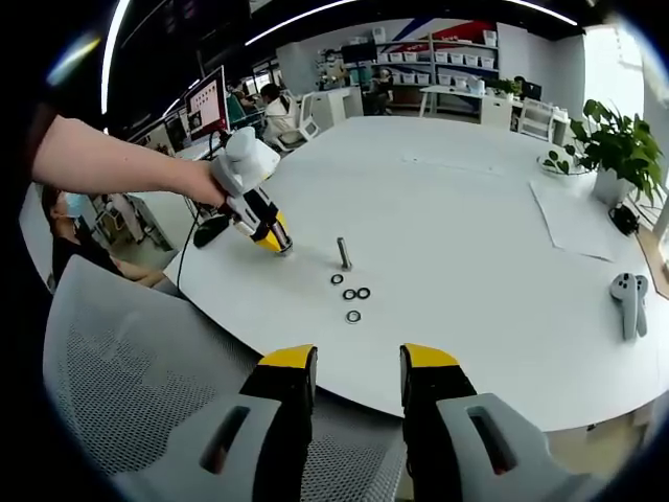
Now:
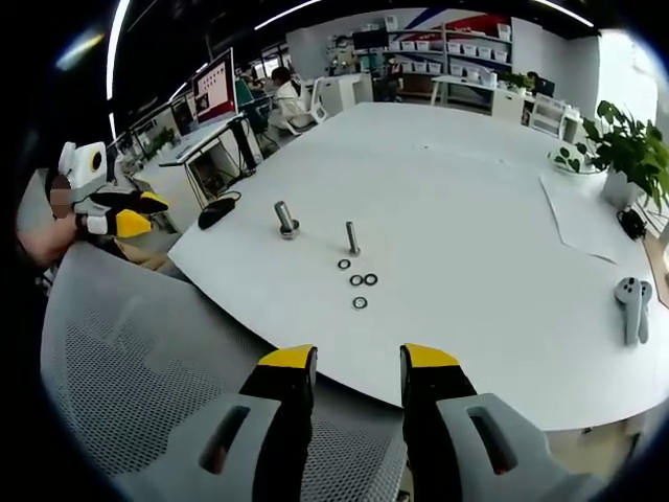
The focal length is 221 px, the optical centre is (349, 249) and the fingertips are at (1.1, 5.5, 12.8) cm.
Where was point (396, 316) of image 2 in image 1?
[390, 326]
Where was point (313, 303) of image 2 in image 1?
[307, 318]
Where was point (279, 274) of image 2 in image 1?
[274, 290]
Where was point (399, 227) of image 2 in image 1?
[390, 240]
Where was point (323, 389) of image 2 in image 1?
[321, 401]
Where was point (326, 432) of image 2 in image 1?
[324, 441]
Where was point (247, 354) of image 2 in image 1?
[243, 368]
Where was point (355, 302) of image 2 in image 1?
[348, 316]
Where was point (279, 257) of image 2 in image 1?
[273, 274]
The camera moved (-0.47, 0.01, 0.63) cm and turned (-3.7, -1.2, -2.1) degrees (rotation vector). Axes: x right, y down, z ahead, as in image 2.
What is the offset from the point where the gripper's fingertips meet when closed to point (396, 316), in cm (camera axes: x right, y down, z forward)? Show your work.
In image 1: (390, 326)
Lens distortion: small
Corrected for the turn = (390, 326) rotated by (3.7, 1.2, 2.1) degrees = (391, 312)
Disparity in x = 391 − 396 = -5 px, too small to triangulate
Depth ≈ 25.9 cm
Right of the camera ≈ 5.8 cm
Down from the camera ≈ 8.2 cm
From the fingertips = (right, down, depth) − fingertips = (5.8, 8.2, 25.9) − (1.1, 5.5, 12.8) = (4.7, 2.7, 13.1) cm
If I closed now, would that point be between the fingertips? no
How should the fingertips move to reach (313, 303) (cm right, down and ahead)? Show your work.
In image 1: (307, 318)
Lens distortion: small
Corrected for the turn = (307, 318) rotated by (3.7, 1.2, 2.1) degrees = (310, 301)
Disparity in x = 310 − 313 = -3 px, too small to triangulate
Depth ≈ 28.9 cm
Right of the camera ≈ -5.0 cm
Down from the camera ≈ 7.3 cm
From the fingertips = (right, down, depth) − fingertips = (-5.0, 7.3, 28.9) − (1.1, 5.5, 12.8) = (-6.1, 1.8, 16.1) cm
If I closed now, would that point be between the fingertips? no
